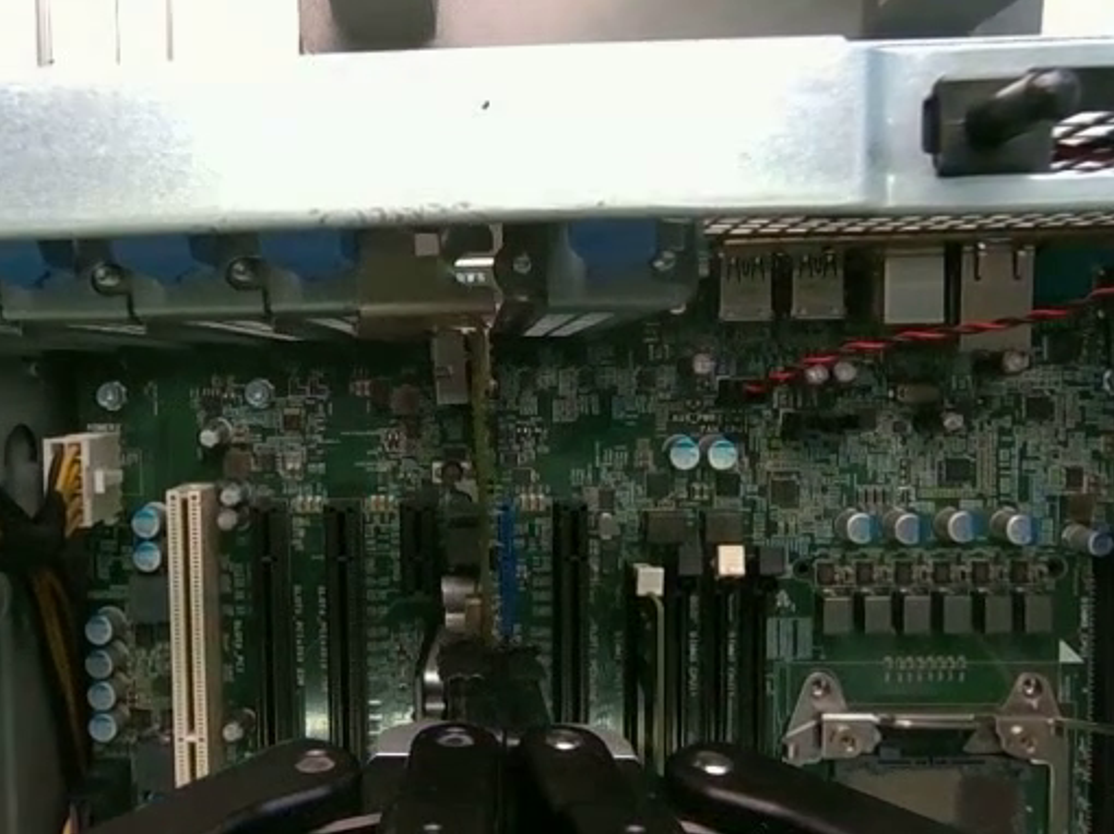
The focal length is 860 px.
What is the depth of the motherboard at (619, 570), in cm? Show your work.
True size ≈ 27.1 cm
Opposite edges: (90, 546), (1091, 593)
Apparent size = √((1091 - 90)² + (593 - 546)²) = 1002 px
Distance from the camera = focal length · true size / apparent size = 860 · 27.1 / 1002 = 23.3 cm
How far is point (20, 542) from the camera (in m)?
0.18
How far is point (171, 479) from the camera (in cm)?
23.7
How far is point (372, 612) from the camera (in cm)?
23.6
